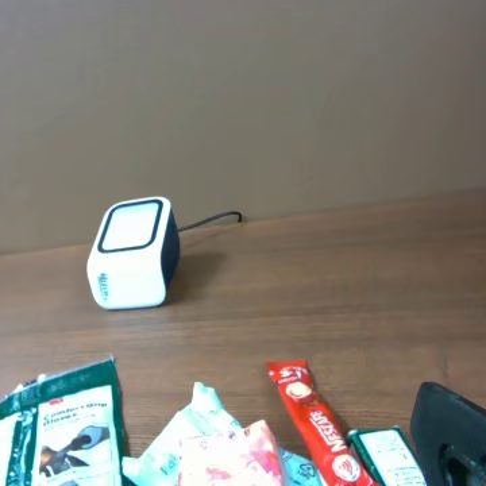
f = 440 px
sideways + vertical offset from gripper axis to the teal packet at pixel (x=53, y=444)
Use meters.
Left 0.109m; down 0.196m
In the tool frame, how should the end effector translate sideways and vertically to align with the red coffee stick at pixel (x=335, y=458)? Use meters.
Right 0.074m; down 0.138m
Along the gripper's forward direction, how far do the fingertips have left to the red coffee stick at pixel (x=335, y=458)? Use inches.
3.9in
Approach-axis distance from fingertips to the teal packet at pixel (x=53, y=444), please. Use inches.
6.1in
